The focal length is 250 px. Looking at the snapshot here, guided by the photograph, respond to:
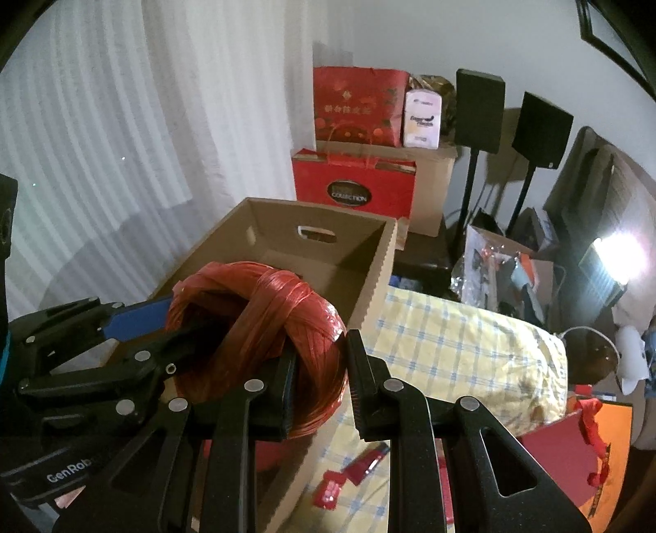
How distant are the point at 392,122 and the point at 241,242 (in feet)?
1.506

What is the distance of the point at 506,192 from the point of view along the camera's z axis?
80.0 centimetres

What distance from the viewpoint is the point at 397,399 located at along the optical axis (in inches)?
2.73

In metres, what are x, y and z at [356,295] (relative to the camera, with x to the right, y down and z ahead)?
(0.052, 0.033, 0.368)

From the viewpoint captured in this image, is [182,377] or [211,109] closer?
[182,377]

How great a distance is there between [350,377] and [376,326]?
9.88 inches

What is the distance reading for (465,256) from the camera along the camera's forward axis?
573 mm

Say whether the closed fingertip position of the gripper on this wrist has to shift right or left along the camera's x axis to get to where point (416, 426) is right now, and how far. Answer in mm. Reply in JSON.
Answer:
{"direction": "right", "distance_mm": 25}

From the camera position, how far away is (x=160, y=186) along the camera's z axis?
1.116 ft

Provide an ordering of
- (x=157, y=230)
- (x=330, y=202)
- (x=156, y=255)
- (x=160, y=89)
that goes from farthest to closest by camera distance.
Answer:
1. (x=330, y=202)
2. (x=156, y=255)
3. (x=157, y=230)
4. (x=160, y=89)

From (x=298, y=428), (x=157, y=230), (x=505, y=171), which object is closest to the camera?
(x=298, y=428)

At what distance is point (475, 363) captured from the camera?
27.9 cm

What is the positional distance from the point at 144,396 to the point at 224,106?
15.45 inches

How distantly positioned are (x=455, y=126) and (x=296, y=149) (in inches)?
17.93

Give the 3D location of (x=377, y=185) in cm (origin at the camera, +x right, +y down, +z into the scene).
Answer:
(13.5, -20.8, 57.2)

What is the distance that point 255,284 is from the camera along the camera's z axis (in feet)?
0.367

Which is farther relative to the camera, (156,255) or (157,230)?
(156,255)

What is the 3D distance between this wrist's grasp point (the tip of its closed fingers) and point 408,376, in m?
0.209

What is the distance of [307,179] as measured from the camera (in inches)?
24.81

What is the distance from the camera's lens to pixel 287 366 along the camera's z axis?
0.090m

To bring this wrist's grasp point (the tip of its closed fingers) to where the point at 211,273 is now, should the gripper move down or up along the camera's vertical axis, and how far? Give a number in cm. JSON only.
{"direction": "up", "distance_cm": 3.6}

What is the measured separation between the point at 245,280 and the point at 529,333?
41.6 cm

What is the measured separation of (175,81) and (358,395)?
0.409m

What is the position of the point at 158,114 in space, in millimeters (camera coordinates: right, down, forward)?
(-244, -236, 262)

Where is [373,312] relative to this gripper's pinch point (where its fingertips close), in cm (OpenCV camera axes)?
(5.6, 0.7, 14.3)

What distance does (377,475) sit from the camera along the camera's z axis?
0.203 m

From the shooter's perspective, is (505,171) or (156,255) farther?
(505,171)
